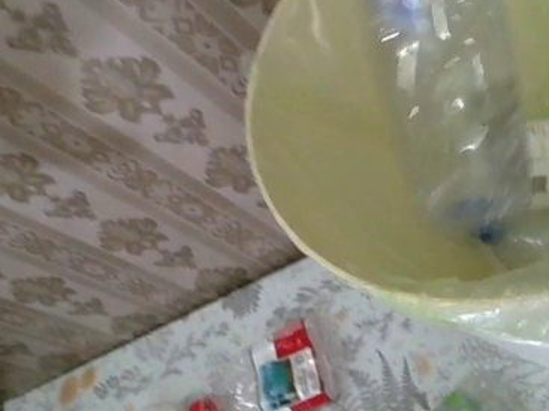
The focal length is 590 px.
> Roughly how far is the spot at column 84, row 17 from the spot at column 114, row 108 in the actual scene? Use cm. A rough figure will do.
8 centimeters
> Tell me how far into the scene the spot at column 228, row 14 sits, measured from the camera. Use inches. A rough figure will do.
15 inches
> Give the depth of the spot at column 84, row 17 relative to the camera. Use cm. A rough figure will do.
37 centimeters
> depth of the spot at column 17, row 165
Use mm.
475 millimeters
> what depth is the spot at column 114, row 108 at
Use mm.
439 millimeters
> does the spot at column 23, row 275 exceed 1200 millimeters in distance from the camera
nope
